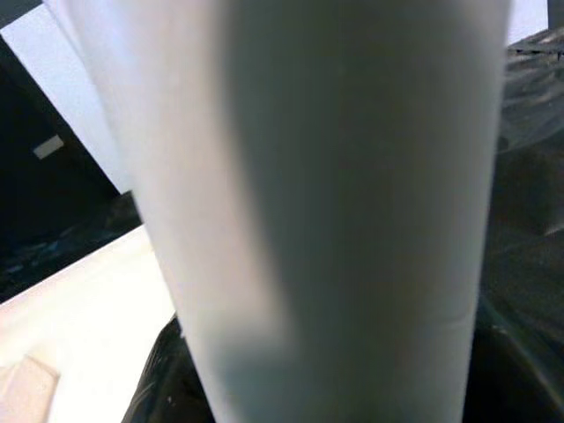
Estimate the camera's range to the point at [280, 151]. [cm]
5
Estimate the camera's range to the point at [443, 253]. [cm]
6
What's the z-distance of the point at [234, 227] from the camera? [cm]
5
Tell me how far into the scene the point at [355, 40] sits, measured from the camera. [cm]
4
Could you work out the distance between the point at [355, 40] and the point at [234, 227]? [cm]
3
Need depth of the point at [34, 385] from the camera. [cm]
27
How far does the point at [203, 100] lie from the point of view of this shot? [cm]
5
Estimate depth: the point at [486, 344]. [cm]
6
